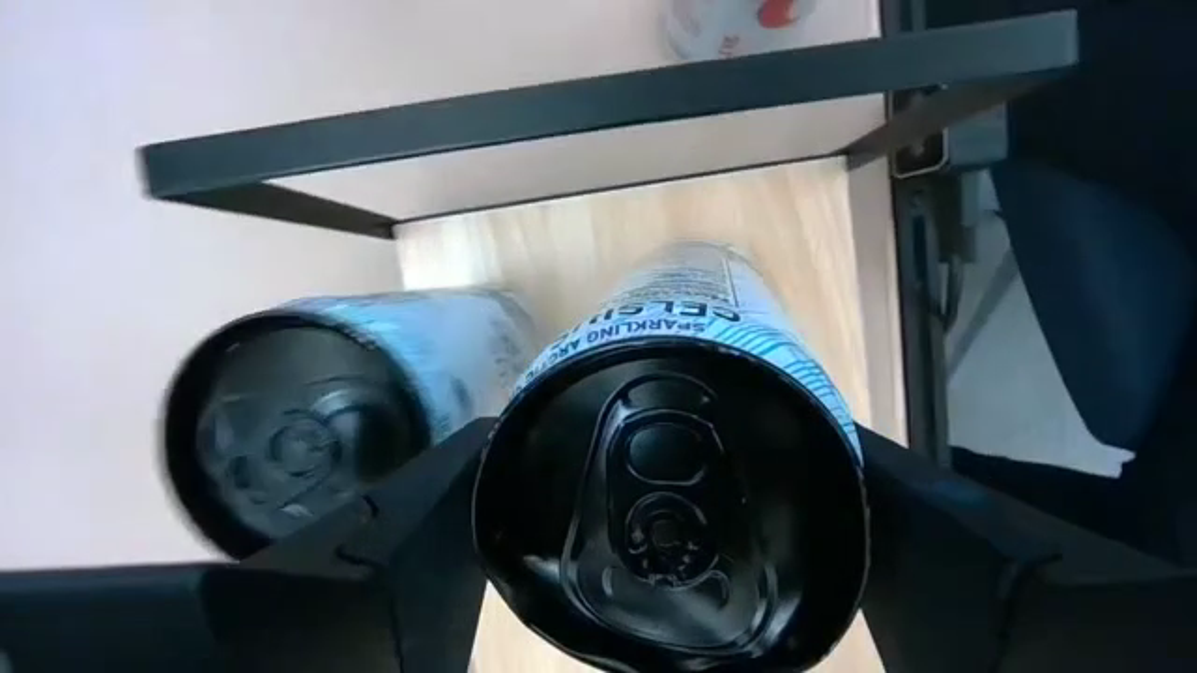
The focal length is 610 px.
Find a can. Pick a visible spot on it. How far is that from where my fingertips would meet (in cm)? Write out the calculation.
Where the fingertips would meet: pixel (660, 449), depth ≈ 11.0 cm
Can: pixel (670, 513), depth ≈ 8.3 cm
Forward = object depth - fingertip depth = 8.3 - 11.0 = -2.7 cm
Right of the fingertips ≈ -0.1 cm
Down from the fingertips ≈ 0.4 cm
Distance = √(forward² + right² + down²) = √((-2.7)² + (-0.1)² + 0.4²) = 2.7 cm
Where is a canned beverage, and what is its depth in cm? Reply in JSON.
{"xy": [330, 384], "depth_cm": 11.8}
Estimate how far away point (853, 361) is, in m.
0.272
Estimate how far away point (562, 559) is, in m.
0.086
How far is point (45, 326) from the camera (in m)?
0.331
